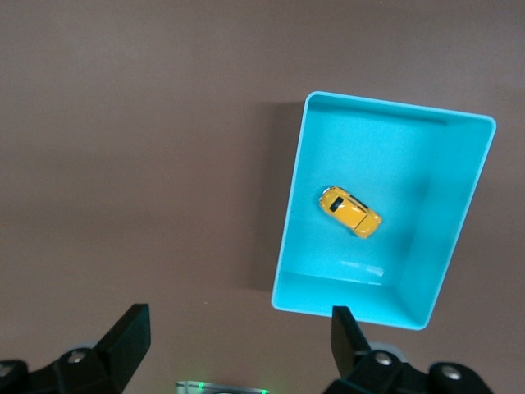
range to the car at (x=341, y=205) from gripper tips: 360 mm.
